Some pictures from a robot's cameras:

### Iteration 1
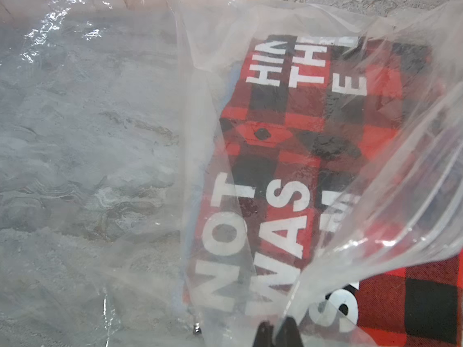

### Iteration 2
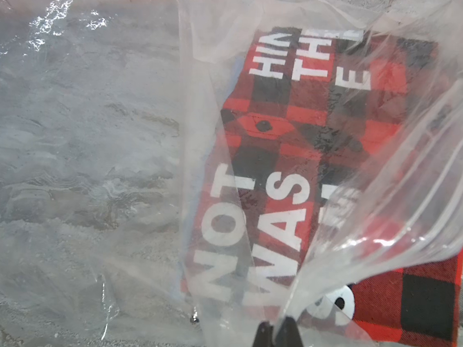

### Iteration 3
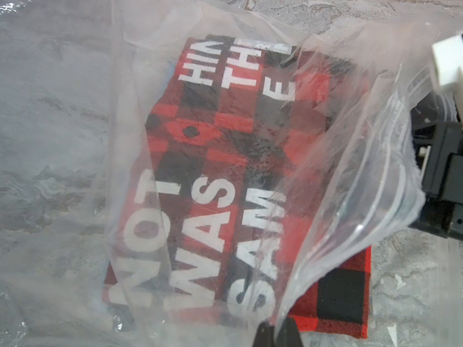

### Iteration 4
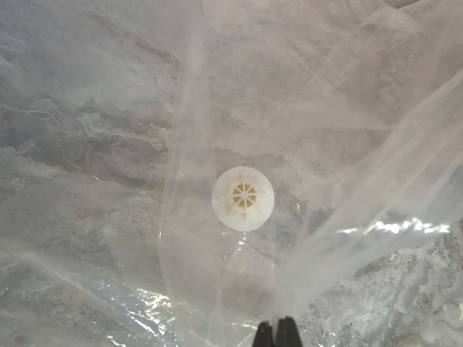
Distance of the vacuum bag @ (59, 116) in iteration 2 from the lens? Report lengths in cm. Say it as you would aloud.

thirty-eight centimetres

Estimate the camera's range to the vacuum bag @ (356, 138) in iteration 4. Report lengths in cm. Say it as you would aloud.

twenty-seven centimetres

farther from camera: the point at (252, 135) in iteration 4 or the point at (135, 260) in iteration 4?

the point at (252, 135) in iteration 4

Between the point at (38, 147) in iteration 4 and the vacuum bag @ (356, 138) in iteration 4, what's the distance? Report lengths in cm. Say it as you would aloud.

twenty-nine centimetres

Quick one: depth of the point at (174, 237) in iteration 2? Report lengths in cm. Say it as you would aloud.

twenty-eight centimetres

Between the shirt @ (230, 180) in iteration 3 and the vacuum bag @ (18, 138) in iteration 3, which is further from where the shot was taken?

the vacuum bag

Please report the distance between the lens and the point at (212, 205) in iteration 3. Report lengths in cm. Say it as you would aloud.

twenty-eight centimetres

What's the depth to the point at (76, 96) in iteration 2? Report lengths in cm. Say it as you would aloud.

thirty-nine centimetres

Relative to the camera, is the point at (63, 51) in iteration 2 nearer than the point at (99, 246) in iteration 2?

no

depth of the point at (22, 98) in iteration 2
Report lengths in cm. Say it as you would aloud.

forty centimetres

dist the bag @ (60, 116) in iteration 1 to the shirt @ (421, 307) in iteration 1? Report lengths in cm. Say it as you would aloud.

forty-four centimetres

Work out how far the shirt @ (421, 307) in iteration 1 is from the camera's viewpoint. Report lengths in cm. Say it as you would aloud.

twenty centimetres

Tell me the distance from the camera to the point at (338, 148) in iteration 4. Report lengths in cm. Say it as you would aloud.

twenty-six centimetres

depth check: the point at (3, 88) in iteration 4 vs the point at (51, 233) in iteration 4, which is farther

the point at (3, 88) in iteration 4

